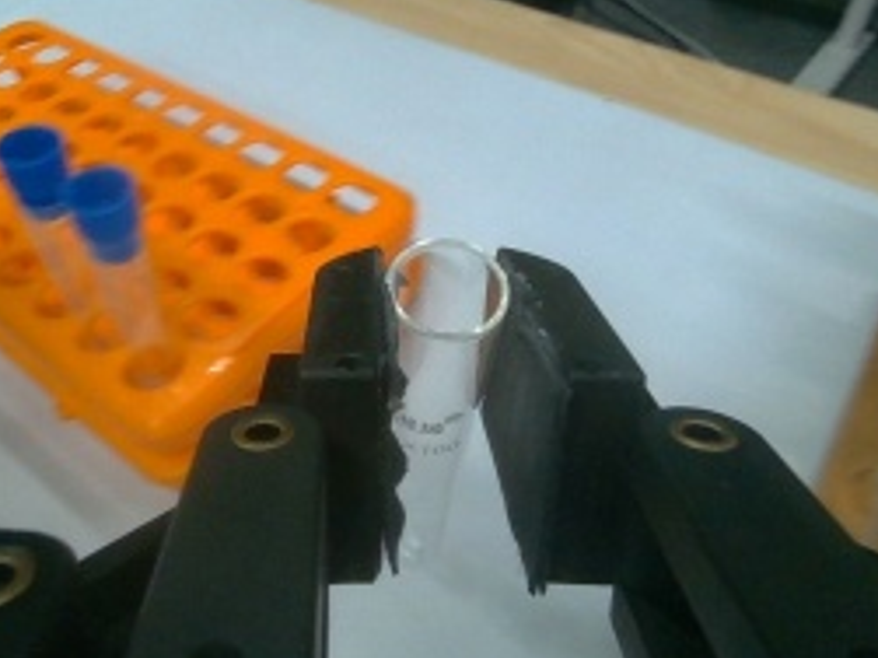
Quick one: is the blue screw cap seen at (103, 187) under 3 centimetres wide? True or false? true
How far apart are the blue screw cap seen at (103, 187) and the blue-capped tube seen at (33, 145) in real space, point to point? 2 centimetres
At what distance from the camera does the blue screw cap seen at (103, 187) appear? 17 centimetres
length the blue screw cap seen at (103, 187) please 2 centimetres
